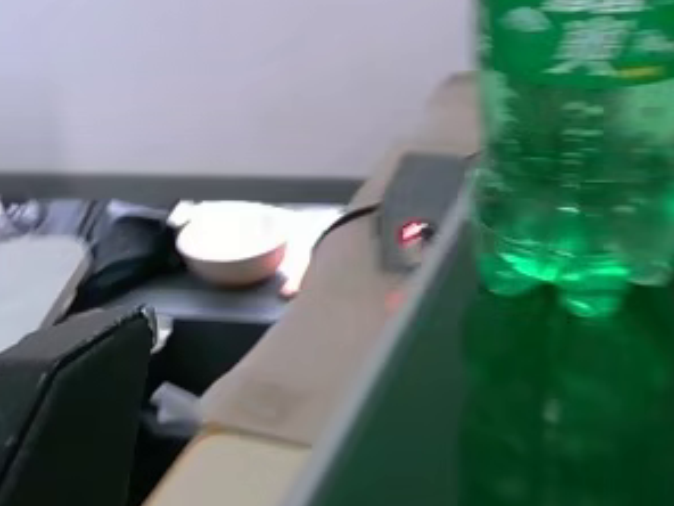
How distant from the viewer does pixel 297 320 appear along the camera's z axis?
1.303 feet

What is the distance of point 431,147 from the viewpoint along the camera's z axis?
55.0 centimetres

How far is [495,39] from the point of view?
0.770ft

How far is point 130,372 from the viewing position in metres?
0.095

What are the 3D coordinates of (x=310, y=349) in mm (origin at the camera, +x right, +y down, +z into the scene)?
(-11, 40, 373)

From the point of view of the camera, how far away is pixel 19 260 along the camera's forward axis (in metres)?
0.742

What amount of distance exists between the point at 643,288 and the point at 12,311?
1.742 feet

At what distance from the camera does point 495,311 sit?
25.1cm

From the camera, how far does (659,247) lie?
24.4 centimetres

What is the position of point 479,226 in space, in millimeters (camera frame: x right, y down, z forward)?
(43, -8, 270)

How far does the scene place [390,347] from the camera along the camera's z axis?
23.7 cm

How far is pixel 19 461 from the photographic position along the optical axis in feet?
0.225

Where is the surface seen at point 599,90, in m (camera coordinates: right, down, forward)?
(0.065, -0.040, 0.222)
